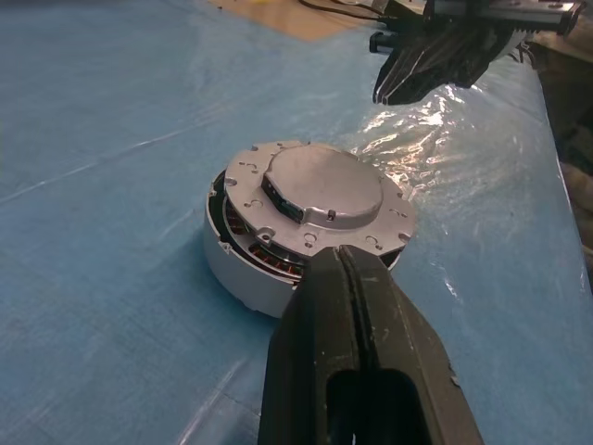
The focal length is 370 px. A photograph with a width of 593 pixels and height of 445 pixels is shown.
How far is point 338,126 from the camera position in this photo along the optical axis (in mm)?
324

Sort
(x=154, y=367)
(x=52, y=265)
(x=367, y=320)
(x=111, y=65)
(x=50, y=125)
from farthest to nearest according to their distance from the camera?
(x=111, y=65) > (x=50, y=125) > (x=52, y=265) > (x=154, y=367) > (x=367, y=320)

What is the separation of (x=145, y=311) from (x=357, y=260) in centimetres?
10.5

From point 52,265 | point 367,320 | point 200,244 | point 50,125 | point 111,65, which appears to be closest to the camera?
point 367,320

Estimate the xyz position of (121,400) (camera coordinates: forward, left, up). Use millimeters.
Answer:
(123, 60, -60)

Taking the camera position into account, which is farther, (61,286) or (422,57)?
(422,57)

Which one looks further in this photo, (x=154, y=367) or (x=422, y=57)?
(x=422, y=57)

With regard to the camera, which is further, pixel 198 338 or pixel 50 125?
pixel 50 125

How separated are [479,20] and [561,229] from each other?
17.0cm

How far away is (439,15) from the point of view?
0.677 ft

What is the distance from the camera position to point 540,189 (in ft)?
1.04

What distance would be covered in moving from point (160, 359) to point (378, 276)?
0.10 metres

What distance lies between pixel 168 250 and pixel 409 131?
0.26m

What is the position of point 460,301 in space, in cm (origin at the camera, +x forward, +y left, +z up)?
(19.3, -8.6, -4.1)

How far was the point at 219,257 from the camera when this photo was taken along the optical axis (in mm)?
150

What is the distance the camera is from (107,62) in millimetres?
320

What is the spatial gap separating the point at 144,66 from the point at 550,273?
0.36m

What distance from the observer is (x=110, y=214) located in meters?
0.19

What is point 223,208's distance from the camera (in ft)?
0.50

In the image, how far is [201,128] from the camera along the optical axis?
27.1 centimetres

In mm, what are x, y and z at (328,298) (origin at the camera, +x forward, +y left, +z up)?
(69, -6, -14)

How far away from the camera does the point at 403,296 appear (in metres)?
0.07

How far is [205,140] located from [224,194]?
11.7 cm
